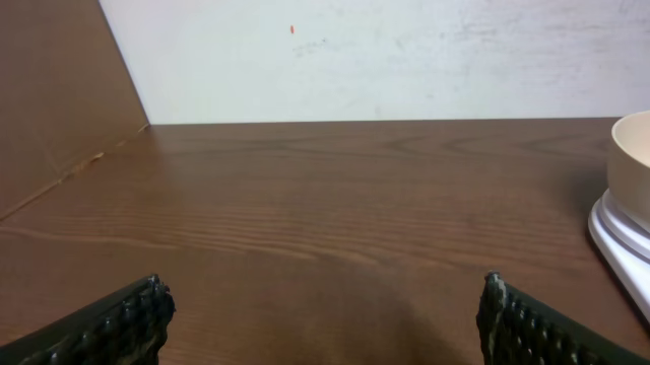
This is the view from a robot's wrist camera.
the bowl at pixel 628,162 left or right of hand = right
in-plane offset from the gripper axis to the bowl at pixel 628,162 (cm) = right 23.0 and down 2.4
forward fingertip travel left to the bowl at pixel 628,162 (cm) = 16.1
